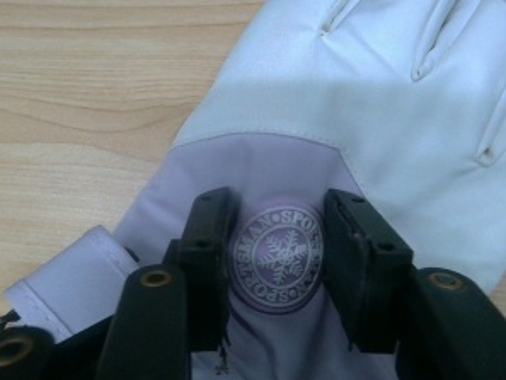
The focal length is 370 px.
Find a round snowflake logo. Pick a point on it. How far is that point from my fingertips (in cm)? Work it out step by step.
Where the fingertips would meet: at (270, 225), depth ~ 11.2 cm
Round snowflake logo: at (278, 259), depth ~ 9.9 cm
Ahead = object depth - fingertip depth = 9.9 - 11.2 = -1.3 cm
Right of the fingertips ~ 0.1 cm
Down from the fingertips ~ 0.8 cm
Straight-line distance = sqrt(ahead**2 + right**2 + down**2) = sqrt((-1.3)**2 + 0.1**2 + 0.8**2) = 1.5 cm
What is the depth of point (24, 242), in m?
0.134
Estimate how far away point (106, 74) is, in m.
0.159
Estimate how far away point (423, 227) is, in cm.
11.4
